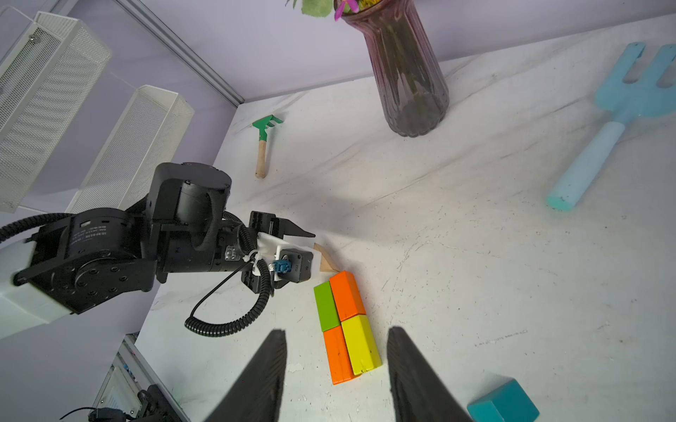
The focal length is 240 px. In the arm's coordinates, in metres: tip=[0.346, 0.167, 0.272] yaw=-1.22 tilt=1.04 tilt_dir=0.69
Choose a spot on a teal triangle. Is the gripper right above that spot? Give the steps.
Teal triangle: at (503, 403)
Spot straight below the gripper: (436, 341)
Gap right in the picture: about 0.054 m
Gap up in the picture: about -0.050 m
Picture right, in the arm's axes = (cos(yaw), sin(yaw)) = (cos(-1.22), sin(-1.22)) = (0.344, -0.939)
Picture up, in the arm's axes = (-sin(yaw), cos(yaw)) = (0.939, 0.344)
Move = gap right * picture right + gap up * picture up = 0.054 * (0.344, -0.939) + (-0.050) * (0.939, 0.344) = (-0.028, -0.068) m
New position = tip + move = (0.346, 0.167) + (-0.028, -0.068) = (0.318, 0.099) m
Length of the move = sqrt((-0.028)^2 + (-0.068)^2) = 0.074 m
Lined up (within 0.02 m)? 0.074 >= 0.02, so no
